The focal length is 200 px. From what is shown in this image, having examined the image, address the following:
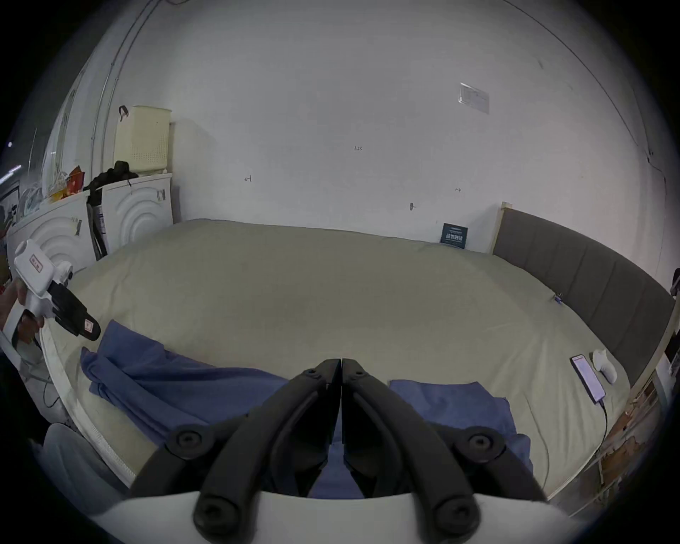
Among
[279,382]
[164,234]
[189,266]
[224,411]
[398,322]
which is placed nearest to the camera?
[224,411]

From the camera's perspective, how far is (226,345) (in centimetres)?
28.8

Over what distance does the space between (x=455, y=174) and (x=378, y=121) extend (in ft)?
1.719

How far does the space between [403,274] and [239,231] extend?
772 millimetres

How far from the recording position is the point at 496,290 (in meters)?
0.543

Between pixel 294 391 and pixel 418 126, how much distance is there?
4.075 ft

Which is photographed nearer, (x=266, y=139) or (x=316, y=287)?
(x=316, y=287)

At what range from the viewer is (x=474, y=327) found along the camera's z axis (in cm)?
38.4

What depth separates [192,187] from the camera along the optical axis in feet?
3.526

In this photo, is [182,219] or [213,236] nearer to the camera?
[213,236]

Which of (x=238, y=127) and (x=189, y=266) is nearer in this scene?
(x=189, y=266)

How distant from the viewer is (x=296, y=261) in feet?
2.024

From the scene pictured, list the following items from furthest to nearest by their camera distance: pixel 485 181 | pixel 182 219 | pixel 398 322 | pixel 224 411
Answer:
pixel 182 219
pixel 485 181
pixel 398 322
pixel 224 411

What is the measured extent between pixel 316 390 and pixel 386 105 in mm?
1243

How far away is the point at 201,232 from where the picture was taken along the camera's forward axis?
0.846 m

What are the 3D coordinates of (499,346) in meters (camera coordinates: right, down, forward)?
(0.342, 0.158, 0.324)

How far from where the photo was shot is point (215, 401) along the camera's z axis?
188mm

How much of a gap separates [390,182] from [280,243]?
67.8cm

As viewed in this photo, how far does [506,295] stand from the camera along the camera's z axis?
0.515 metres

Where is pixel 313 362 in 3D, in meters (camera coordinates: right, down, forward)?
(-0.042, 0.139, 0.289)

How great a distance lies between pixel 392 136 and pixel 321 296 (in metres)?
0.963

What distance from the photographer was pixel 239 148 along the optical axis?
968mm

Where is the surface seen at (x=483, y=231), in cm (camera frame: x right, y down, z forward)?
(91.3, -26.1, 105.6)
